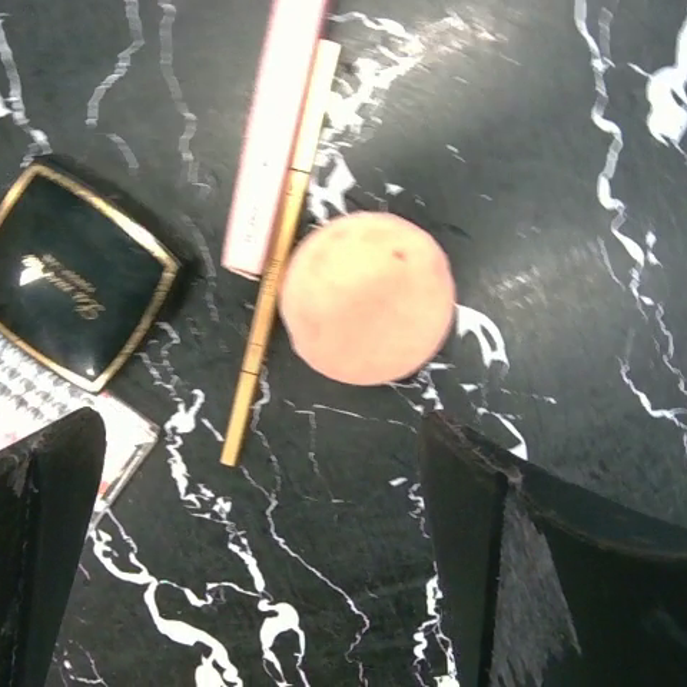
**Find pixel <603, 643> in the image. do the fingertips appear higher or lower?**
Higher

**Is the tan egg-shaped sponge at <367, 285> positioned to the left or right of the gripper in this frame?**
Right

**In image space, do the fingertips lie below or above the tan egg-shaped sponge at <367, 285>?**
Below

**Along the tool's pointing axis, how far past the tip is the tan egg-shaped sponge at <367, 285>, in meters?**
0.066 meters

